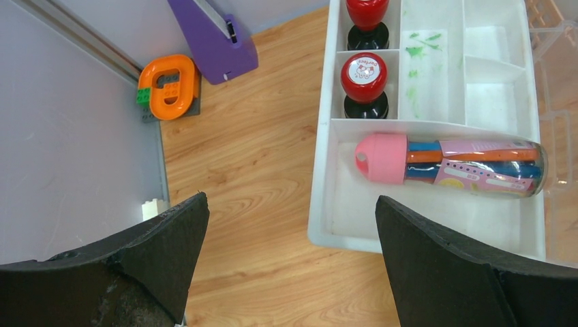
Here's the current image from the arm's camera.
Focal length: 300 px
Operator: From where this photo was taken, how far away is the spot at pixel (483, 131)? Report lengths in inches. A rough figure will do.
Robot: 9 inches
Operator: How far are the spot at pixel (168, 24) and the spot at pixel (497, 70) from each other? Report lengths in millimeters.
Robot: 537 millimeters
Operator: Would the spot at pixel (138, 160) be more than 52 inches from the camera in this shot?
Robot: no
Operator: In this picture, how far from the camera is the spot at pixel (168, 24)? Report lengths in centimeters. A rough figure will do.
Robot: 55 centimeters
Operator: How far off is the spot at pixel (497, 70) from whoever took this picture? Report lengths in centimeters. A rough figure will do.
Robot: 25 centimeters
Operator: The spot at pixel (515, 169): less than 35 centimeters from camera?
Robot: yes
